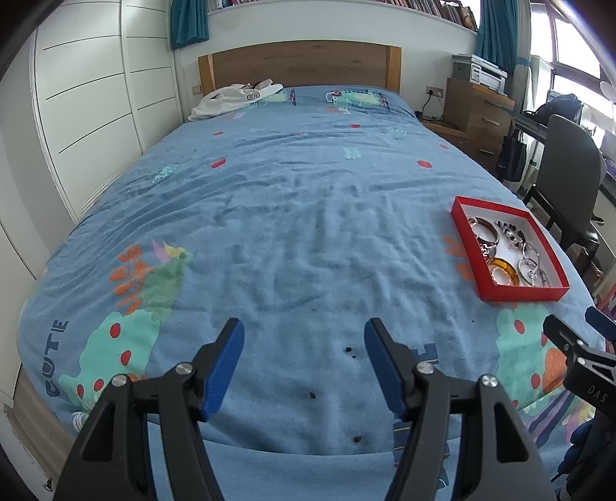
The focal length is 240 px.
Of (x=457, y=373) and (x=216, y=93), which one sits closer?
(x=457, y=373)

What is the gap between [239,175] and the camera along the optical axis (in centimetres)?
47.9

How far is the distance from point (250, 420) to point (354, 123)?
3.293 feet

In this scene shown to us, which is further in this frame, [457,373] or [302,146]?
[302,146]

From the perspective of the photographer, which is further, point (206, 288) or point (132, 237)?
point (132, 237)

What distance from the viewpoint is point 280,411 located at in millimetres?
185

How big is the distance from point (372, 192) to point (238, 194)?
25.6cm

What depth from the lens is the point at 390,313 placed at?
252mm

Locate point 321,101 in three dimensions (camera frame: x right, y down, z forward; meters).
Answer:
(0.097, -0.930, 1.167)

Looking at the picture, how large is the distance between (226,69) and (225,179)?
161.3 cm

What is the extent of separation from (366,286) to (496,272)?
0.228 meters

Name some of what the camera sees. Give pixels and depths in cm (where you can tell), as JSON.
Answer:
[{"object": "amber bangle", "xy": [503, 271]}, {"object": "shallow red box", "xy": [468, 251], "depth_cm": 30.4}, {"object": "blue bedspread", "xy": [289, 239], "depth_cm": 34.3}]

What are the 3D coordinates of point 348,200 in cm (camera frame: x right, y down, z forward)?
(7.6, -10.5, 40.3)

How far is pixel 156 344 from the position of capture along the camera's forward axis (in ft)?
0.756

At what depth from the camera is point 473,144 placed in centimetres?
133.3

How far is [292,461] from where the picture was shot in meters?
0.156

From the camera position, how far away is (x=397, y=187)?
1.444 feet

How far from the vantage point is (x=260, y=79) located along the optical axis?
4.589 feet
